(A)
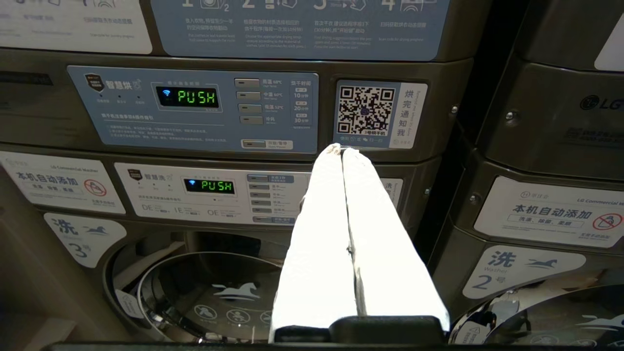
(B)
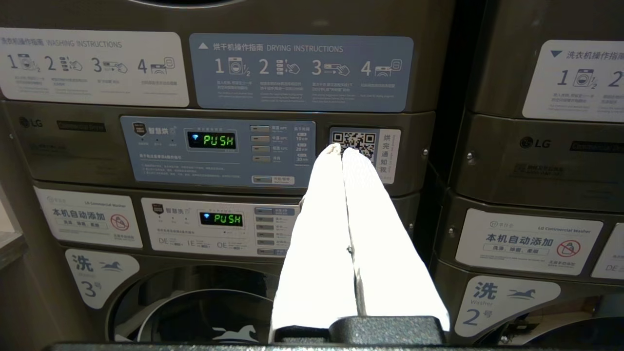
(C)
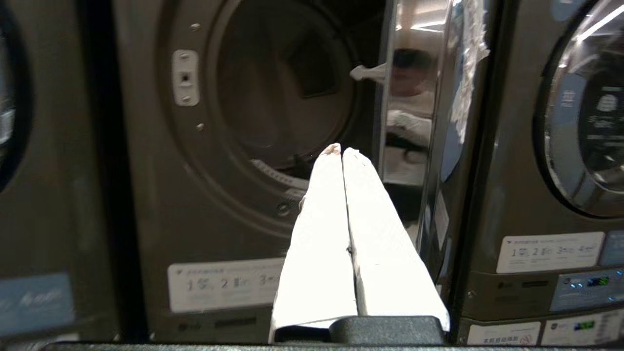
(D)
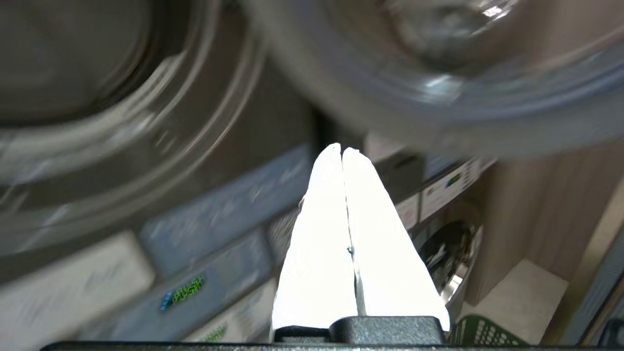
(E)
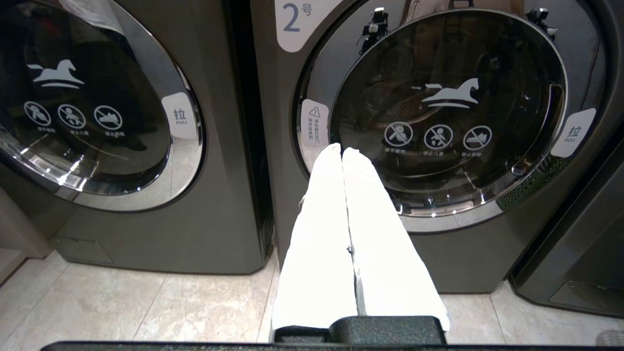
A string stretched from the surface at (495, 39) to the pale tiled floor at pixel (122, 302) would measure 1.122 m.
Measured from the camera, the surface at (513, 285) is 0.956 m away.
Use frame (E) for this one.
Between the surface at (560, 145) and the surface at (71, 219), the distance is 1.164 m.
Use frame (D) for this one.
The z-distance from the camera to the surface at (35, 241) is 0.361 m.
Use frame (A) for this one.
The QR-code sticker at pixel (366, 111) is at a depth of 0.371 m.
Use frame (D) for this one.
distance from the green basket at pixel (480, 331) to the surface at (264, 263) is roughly 1.057 m
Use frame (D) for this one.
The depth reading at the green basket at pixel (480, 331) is 1.218 m.
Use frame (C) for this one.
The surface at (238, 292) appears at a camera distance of 0.586 m.
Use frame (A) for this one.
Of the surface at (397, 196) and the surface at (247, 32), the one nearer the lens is the surface at (247, 32).
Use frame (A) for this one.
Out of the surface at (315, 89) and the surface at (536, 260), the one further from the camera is the surface at (536, 260).
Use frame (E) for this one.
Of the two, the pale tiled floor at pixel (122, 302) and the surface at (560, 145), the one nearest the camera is the surface at (560, 145).
